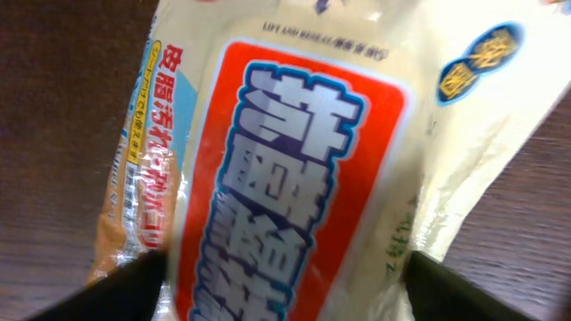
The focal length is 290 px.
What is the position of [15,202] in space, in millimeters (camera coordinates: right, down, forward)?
(-120, 19, 129)

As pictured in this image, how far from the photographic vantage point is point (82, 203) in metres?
0.124

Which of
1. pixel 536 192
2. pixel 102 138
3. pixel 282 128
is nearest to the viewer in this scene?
pixel 282 128

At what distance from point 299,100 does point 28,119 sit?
12.8cm

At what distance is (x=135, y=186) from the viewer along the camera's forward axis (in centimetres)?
8.5

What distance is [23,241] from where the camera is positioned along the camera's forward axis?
5.08 inches

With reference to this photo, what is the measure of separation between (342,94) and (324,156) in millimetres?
15

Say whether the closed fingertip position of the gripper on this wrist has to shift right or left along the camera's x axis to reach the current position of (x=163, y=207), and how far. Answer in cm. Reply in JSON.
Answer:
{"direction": "left", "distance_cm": 3.4}

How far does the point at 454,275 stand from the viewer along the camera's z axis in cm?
7.4

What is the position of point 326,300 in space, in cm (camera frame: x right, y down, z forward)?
(1.1, 3.6, 7.4)

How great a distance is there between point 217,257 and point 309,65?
0.181 feet

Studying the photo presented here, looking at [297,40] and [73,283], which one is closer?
[297,40]

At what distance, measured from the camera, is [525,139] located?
0.096 meters

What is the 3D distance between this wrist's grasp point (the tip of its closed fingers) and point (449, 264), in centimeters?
6.0

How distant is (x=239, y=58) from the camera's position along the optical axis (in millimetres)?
74

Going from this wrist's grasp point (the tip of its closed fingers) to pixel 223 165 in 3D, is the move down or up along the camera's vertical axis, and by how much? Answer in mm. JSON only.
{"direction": "up", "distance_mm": 33}

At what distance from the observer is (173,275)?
0.085 meters

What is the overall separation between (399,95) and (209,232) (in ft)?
0.194

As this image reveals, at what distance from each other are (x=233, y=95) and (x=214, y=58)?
1.2 cm

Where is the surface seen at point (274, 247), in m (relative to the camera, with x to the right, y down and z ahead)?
(-0.002, 0.023, 0.077)

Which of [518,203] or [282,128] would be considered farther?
[518,203]

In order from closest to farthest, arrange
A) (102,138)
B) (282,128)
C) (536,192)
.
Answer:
(282,128) < (536,192) < (102,138)

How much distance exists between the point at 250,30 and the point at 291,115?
0.025 meters

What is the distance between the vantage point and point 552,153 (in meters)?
0.096

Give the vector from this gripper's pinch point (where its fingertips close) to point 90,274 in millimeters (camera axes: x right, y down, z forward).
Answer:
(-83, 15, 29)

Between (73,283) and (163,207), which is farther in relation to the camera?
(73,283)

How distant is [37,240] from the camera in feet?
0.420
